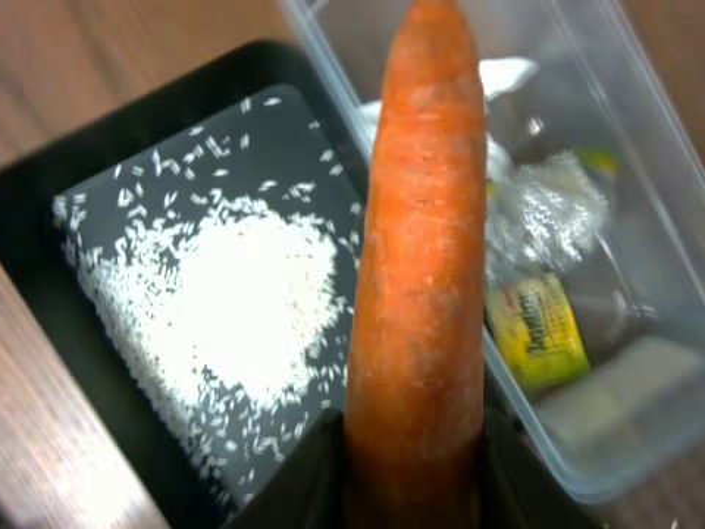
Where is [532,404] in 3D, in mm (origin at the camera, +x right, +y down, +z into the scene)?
(116, 90, 295)

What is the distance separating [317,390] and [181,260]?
11.4 cm

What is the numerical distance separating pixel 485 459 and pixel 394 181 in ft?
0.161

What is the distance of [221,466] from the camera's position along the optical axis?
0.299 metres

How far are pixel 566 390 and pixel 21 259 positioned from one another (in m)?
0.339

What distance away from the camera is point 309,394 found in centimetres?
29.9

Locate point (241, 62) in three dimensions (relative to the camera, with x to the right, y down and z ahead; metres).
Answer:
(-0.067, -0.123, 0.299)

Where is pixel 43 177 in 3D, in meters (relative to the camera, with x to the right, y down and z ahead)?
(-0.180, -0.051, 0.297)

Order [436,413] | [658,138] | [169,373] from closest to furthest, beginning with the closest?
1. [436,413]
2. [658,138]
3. [169,373]

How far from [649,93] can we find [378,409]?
0.223 metres

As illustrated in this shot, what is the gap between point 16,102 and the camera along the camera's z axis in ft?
0.971

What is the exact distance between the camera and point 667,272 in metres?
0.261

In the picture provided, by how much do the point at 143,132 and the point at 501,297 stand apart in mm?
239

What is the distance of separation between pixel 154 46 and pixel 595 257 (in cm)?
30.6

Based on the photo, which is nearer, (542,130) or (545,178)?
(545,178)

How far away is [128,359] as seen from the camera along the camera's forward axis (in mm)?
298

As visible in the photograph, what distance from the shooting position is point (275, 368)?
298 mm

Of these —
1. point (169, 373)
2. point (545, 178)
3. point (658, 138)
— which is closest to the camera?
point (658, 138)

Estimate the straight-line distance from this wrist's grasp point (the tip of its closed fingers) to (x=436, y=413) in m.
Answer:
0.022

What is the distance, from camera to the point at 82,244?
298 millimetres

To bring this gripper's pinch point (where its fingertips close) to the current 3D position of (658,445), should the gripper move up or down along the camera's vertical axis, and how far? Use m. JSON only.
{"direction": "down", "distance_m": 0.051}

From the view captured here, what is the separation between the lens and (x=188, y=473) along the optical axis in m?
0.298

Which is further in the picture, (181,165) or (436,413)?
(181,165)

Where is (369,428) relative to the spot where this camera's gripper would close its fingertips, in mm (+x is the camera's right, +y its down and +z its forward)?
(-6, -6, -15)

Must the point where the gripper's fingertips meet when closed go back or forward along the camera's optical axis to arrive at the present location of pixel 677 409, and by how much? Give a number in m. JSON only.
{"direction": "forward", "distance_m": 0.126}

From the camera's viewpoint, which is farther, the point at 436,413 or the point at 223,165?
the point at 223,165

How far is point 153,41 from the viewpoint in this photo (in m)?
0.297
